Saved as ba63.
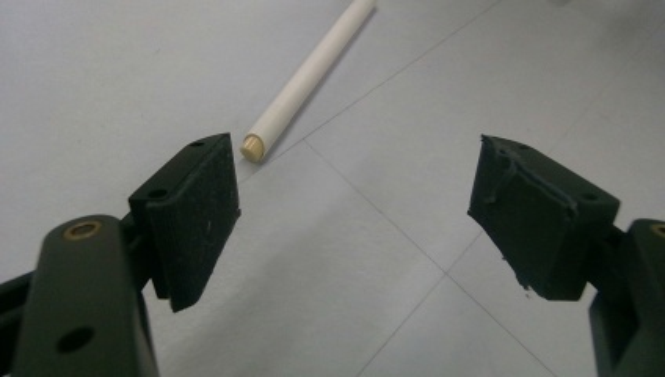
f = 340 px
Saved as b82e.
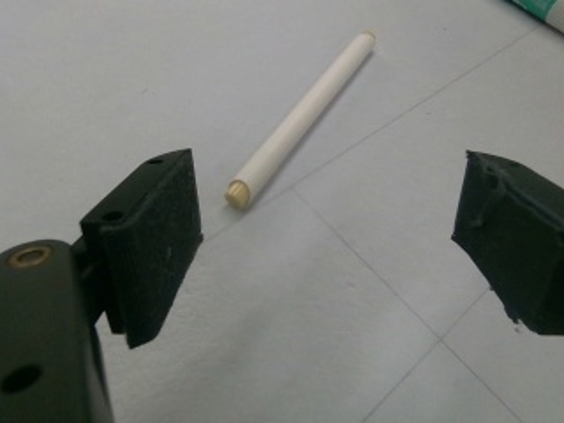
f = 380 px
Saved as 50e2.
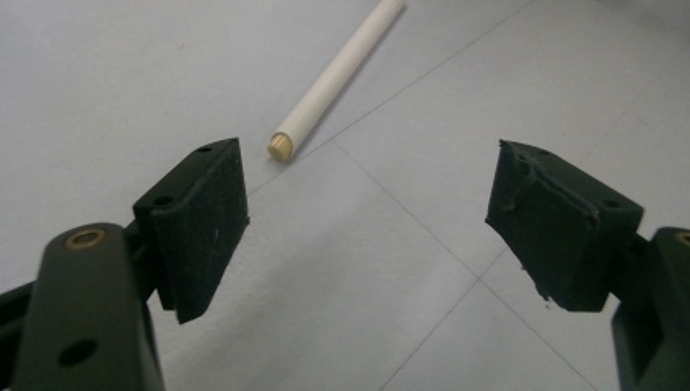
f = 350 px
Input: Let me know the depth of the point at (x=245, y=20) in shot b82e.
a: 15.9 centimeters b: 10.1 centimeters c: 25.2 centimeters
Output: c
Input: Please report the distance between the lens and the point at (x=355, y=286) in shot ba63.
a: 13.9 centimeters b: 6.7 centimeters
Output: a
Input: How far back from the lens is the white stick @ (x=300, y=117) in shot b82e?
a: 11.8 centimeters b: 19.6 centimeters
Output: b
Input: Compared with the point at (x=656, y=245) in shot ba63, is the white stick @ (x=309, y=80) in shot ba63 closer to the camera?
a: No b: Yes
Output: a
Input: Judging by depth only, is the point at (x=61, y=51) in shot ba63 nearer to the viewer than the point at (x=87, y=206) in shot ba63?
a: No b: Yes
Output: a
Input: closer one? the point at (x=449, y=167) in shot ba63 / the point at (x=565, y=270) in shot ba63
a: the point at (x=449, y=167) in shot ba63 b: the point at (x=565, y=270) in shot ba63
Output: b
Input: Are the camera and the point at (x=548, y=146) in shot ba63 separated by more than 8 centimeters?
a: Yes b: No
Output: a
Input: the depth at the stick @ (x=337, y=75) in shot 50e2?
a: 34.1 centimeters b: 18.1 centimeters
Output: b
